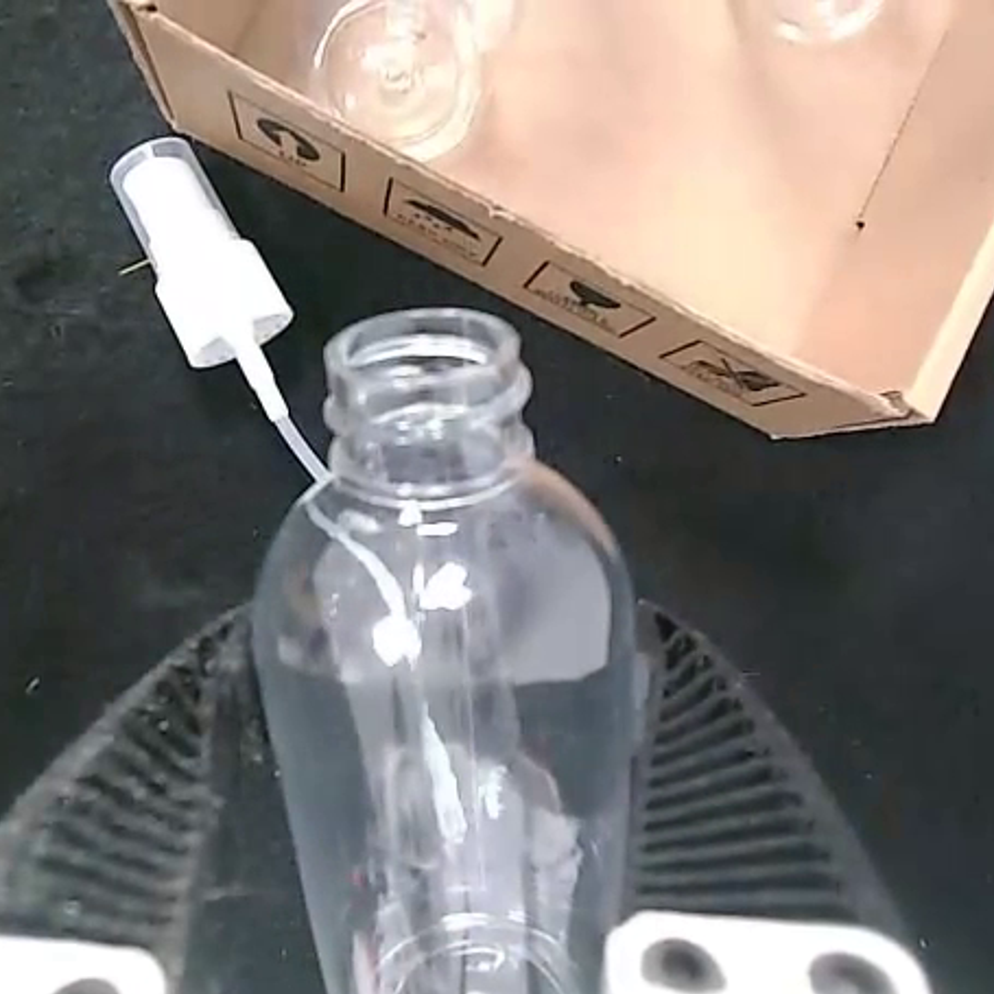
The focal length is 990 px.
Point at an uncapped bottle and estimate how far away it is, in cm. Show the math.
Position in the image: (438, 566)
Edge pixels: (256, 678), (641, 678)
Apparent size = 641 - 256 = 385 px
Actual size: about 4.6 cm
Depth = focal length * actual size / apparent size = 990 * 4.6 / 385 = 11.8 cm
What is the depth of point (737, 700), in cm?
10.9
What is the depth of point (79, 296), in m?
0.215
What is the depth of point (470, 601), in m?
0.108
